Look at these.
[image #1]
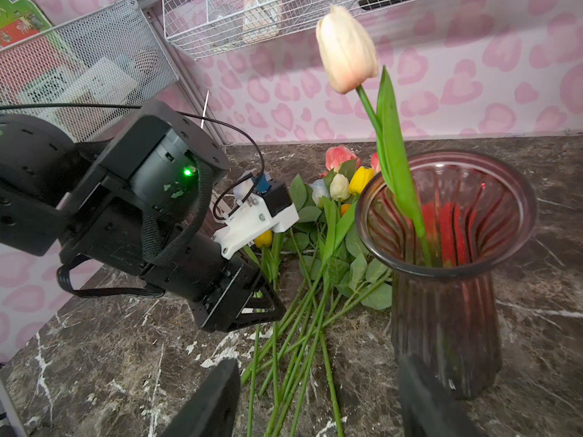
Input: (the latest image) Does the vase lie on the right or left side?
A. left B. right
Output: B.
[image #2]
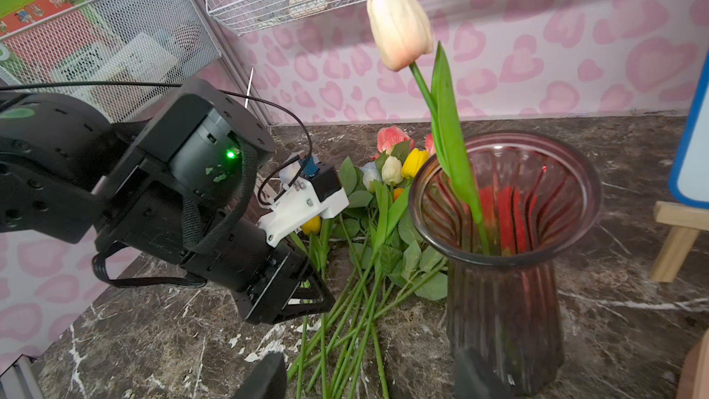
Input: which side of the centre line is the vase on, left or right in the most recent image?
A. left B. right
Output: B.
